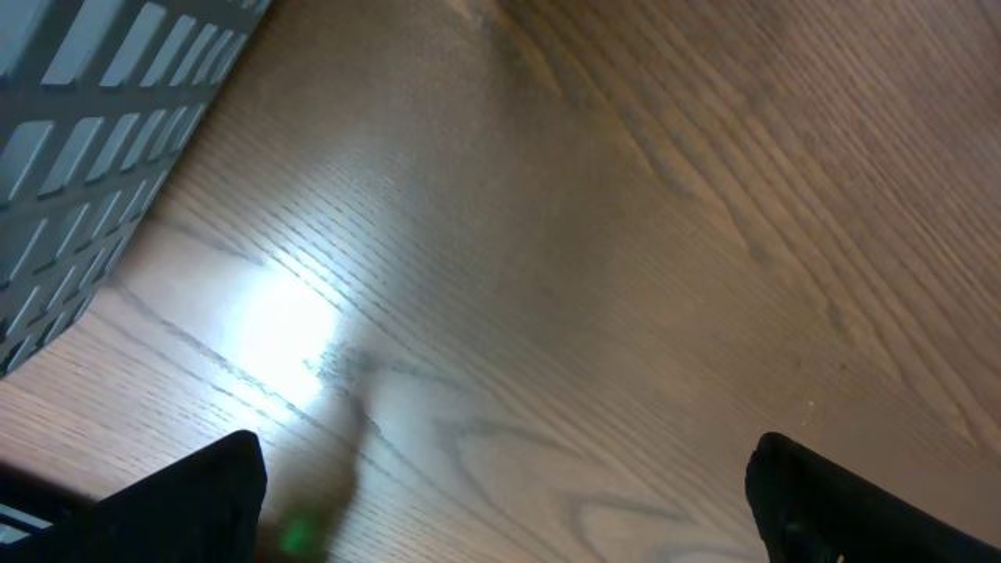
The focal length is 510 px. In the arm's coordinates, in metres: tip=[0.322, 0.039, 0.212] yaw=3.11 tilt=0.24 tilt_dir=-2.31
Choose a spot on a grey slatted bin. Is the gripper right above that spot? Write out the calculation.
Grey slatted bin: at (116, 64)
Where the gripper would land: (445, 237)
Offset right in the picture ≈ -0.103 m
Offset up in the picture ≈ 0.078 m
Picture right, in the arm's axes = (cos(yaw), sin(yaw)) = (cos(3.11), sin(3.11)) = (-1.000, 0.032)
Picture up, in the arm's axes = (-sin(yaw), cos(yaw)) = (-0.032, -1.000)
Move = offset right × picture right + offset up × picture up = -0.103 × (-1.000, 0.032) + 0.078 × (-0.032, -1.000) = (0.101, -0.081) m
Target = tip + move = (0.322, 0.039) + (0.101, -0.081) = (0.423, -0.042) m
Length of the move = √(0.101² + (-0.081)²) = 0.129 m
Lined up (within 0.02 m)? 0.129 ≥ 0.02, so no
